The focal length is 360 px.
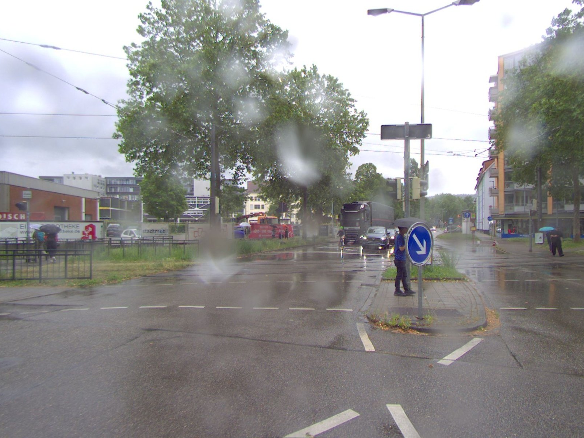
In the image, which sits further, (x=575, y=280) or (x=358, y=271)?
(x=575, y=280)

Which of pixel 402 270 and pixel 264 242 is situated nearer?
pixel 402 270

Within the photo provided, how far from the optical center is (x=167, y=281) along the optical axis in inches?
571

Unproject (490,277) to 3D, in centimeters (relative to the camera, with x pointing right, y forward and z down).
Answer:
(300, 542, 85)

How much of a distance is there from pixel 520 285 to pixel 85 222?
98.0ft

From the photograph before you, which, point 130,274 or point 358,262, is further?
point 130,274

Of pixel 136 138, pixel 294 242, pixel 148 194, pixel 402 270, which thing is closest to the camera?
pixel 402 270

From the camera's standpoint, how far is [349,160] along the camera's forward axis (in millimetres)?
35888

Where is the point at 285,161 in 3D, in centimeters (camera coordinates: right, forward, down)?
(-51, 3002, -461)

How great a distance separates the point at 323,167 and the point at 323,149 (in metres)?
1.49

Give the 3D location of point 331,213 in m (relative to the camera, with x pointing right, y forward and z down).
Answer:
(5.55, 50.38, -0.75)

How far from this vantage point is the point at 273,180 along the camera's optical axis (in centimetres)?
3439

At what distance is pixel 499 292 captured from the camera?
8.39 meters

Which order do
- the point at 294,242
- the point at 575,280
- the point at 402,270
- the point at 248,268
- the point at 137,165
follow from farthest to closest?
1. the point at 294,242
2. the point at 137,165
3. the point at 248,268
4. the point at 575,280
5. the point at 402,270

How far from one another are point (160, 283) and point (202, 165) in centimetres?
1520

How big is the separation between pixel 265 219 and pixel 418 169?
29.0 metres

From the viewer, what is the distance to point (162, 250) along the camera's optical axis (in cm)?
1848

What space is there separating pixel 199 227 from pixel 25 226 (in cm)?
1272

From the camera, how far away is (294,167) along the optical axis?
30.4 m

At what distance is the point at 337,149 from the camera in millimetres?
30659

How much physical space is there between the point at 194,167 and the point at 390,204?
2390 centimetres

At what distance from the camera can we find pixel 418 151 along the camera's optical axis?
1172 centimetres

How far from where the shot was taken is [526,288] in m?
24.6
